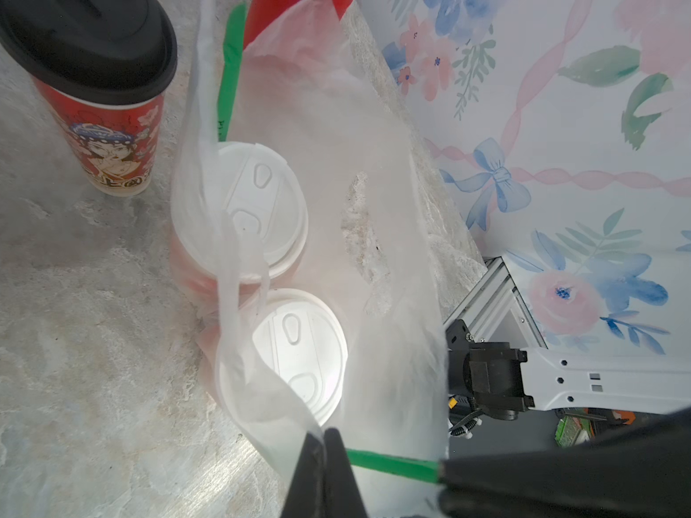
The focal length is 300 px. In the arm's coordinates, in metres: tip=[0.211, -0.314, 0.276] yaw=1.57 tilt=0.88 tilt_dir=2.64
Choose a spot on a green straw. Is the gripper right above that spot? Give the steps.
Green straw: at (380, 461)
Where the gripper would land: (203, 383)
Offset right in the picture: about 0.020 m
Offset up in the picture: about -0.008 m
Picture right, in the arm's axes = (cos(yaw), sin(yaw)) = (cos(1.57), sin(1.57)) = (0.001, 1.000)
Picture up, in the arm's axes = (-sin(yaw), cos(yaw)) = (-1.000, 0.001)
Move = offset right * picture right + offset up * picture up = 0.020 * (0.001, 1.000) + (-0.008) * (-1.000, 0.001) = (0.008, 0.020) m
New position = tip + move = (0.211, -0.314) + (0.008, 0.020) = (0.219, -0.294) m
Length of the move = sqrt(0.008^2 + 0.020^2) = 0.022 m
Lined up (within 0.02 m)? 0.022 >= 0.02, so no
